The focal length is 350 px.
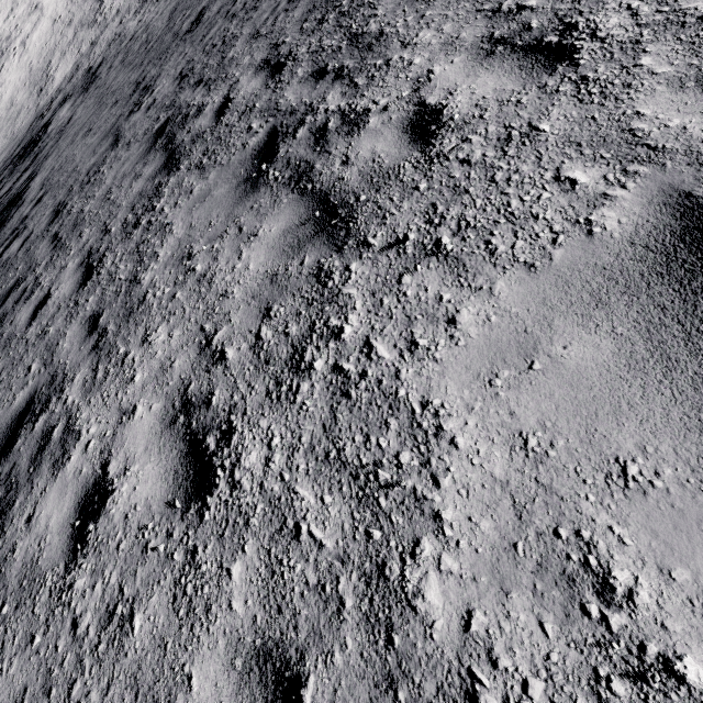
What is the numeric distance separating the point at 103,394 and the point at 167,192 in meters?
3.15

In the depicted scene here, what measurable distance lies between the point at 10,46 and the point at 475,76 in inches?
1761

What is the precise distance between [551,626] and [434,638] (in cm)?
46

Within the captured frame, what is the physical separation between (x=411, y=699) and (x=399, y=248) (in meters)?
2.40

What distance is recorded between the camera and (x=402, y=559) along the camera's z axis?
164 centimetres

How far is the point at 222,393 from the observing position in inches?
104

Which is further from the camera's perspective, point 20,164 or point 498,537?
point 20,164

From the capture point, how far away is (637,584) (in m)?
1.30

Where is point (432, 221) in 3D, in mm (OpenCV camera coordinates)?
(575, -927, 2502)

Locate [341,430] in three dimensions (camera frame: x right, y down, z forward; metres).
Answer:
(-0.06, 0.46, 2.08)

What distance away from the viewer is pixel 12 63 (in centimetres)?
2755

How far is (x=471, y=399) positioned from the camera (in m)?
1.83

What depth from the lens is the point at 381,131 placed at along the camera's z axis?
10.7 feet

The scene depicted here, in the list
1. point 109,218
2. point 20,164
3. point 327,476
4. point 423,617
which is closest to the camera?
point 423,617

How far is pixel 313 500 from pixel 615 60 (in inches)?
140

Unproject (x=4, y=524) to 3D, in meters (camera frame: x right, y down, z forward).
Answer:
(-2.99, 1.49, 3.03)

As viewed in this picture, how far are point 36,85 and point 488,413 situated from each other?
3702 cm

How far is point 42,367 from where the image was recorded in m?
4.16

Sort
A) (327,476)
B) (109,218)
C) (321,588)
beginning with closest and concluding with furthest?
(321,588) → (327,476) → (109,218)

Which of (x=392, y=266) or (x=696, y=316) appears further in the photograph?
(x=392, y=266)

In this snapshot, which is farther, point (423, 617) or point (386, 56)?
point (386, 56)

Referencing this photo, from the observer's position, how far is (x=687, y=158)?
1935 millimetres

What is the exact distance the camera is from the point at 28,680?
2.19 meters
